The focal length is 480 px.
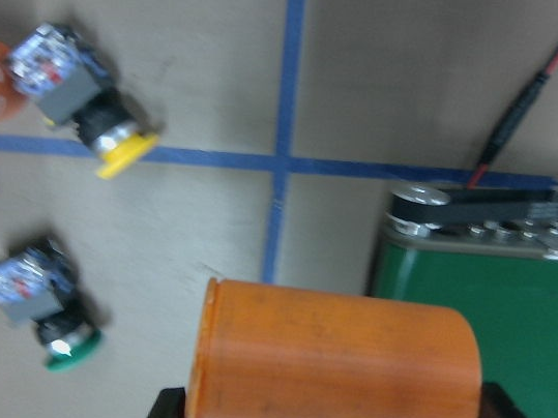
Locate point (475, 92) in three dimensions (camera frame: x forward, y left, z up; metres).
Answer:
(0.286, -0.117, 0.069)

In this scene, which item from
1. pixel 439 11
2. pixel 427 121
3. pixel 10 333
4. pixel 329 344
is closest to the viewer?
pixel 329 344

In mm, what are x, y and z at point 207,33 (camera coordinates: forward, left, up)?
(269, 39, 97)

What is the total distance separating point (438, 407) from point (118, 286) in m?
0.239

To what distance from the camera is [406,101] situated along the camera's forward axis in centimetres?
28.6

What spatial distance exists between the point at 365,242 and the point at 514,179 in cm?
10.2

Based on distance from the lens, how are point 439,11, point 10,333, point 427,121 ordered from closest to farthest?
point 439,11 → point 427,121 → point 10,333

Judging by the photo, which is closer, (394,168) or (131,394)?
(394,168)

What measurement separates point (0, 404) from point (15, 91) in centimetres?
23.2

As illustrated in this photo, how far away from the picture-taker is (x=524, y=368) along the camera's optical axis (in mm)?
271

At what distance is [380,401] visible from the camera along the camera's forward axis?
134 mm

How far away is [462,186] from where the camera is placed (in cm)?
30.5

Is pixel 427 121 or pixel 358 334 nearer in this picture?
pixel 358 334

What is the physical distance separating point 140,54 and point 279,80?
7.8 centimetres

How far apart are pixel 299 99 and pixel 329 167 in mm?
45

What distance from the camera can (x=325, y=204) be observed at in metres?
0.305

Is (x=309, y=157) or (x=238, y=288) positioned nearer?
(x=238, y=288)

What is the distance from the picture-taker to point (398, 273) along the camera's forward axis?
24.7 cm

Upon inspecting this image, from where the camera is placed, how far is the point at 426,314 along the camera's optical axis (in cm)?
15.1

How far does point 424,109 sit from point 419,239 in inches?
3.56

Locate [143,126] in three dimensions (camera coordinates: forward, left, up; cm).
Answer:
(28.5, 7.9, 4.8)

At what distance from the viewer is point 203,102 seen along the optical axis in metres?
0.281

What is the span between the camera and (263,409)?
13.2cm
